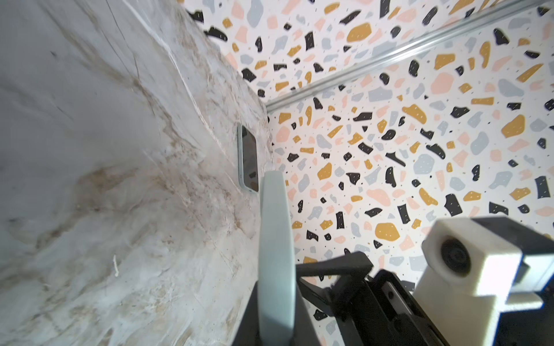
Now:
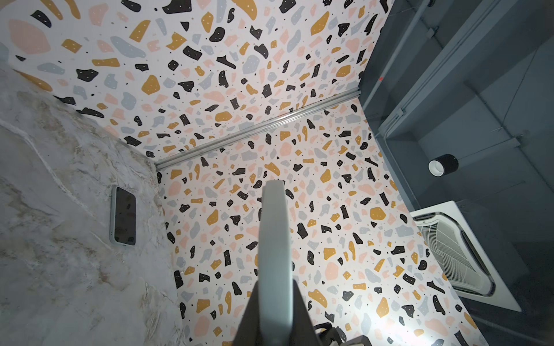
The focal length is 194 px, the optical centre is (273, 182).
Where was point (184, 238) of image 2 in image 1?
[292, 191]
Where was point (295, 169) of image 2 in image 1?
[455, 114]
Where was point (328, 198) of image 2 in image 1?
[513, 164]
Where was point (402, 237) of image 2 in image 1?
out of view
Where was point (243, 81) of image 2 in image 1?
out of view
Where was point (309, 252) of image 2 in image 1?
hidden
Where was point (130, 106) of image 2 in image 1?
[255, 22]
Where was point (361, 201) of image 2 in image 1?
out of view
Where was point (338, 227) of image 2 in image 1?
[523, 210]
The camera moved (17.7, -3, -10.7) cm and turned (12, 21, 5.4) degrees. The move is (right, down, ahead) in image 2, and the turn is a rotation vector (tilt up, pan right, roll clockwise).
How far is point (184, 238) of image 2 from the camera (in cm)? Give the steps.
Match in image 1: (292, 191)
Lens distortion: small
Without the rotation = (292, 191) rotated by (-12, -21, -5.4) degrees = (222, 236)
Shift in x = 222 - 184 = 38 px
Pixels from centre = 222 - 273 = -51 px
Depth = (focal length × move right - pixels from centre × move ahead) / shift = (194 × 17.7 - (-51) × (-10.7)) / 38 = (3433.8 - 545.7) / 38 = 2888.1 / 38 = 76.0 cm
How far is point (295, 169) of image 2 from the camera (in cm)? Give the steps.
Match in image 1: (455, 114)
Lens distortion: small
Without the rotation = (455, 114) rotated by (-12, -21, -5.4) degrees = (344, 157)
Shift in x = 344 - 295 = 49 px
Pixels from centre = 344 - 273 = 71 px
Depth = (focal length × move right - pixels from centre × move ahead) / shift = (194 × 17.7 - 71 × (-10.7)) / 49 = (3433.8 - (-759.7)) / 49 = 4193.5 / 49 = 85.6 cm
